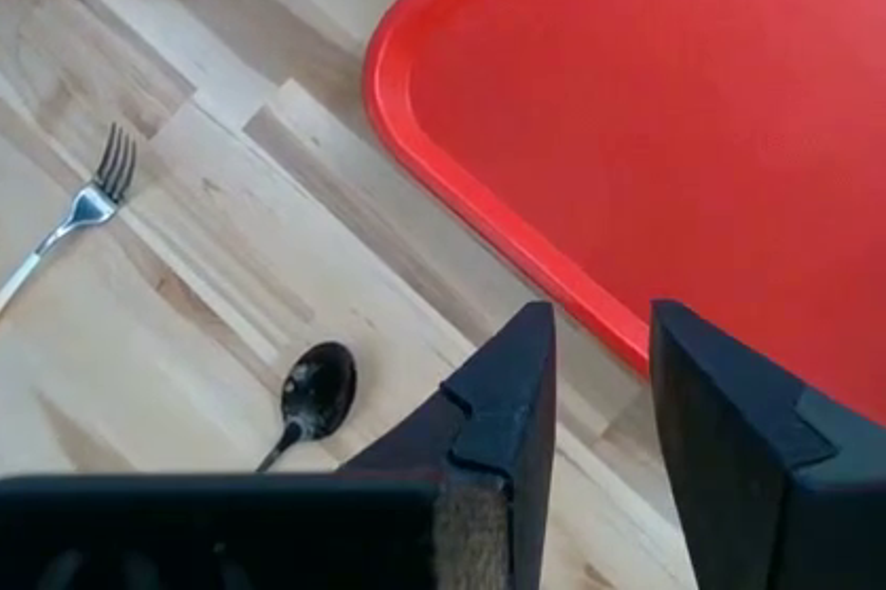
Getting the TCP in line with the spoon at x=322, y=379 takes 12.9 centimetres to the left and 15.7 centimetres down.
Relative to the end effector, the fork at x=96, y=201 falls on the left.
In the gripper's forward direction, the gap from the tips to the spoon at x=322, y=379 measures 21.6 centimetres.
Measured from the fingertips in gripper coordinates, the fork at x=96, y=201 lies 28.4 centimetres to the left, 8.5 centimetres down and 29.6 centimetres forward.
